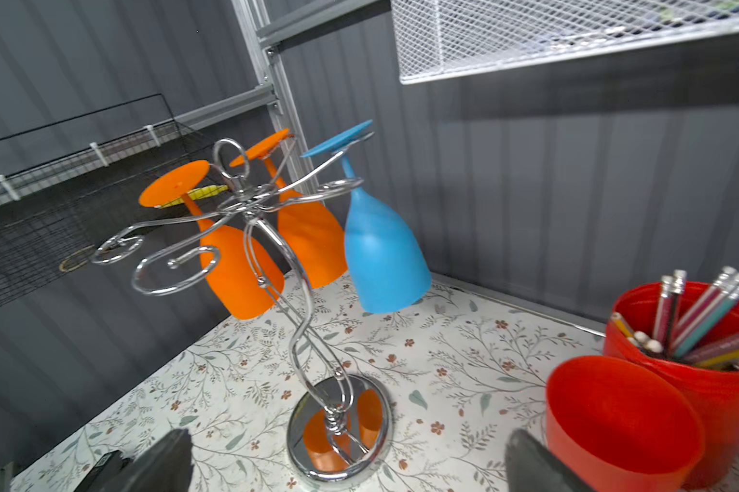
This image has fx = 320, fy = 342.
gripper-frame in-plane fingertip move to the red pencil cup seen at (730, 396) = right 11.0 inches / down 4.0 inches
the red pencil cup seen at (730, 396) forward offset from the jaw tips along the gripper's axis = 4.1 inches
